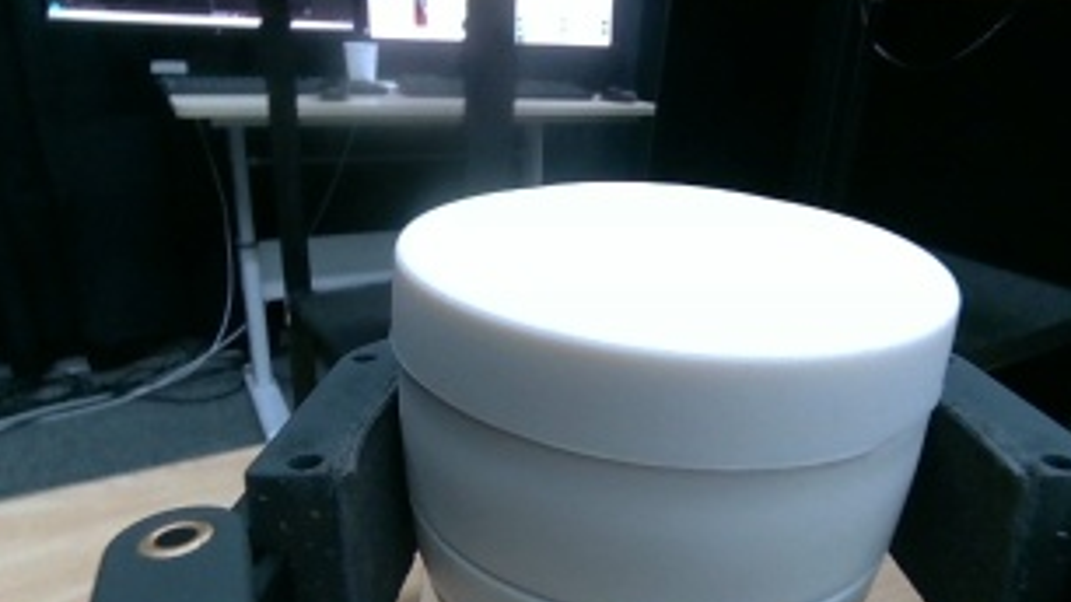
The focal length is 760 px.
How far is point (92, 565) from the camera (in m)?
0.347
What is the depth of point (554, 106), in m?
1.455
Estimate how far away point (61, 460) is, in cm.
153.0
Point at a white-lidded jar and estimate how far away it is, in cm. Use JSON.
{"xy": [673, 344], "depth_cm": 5.6}
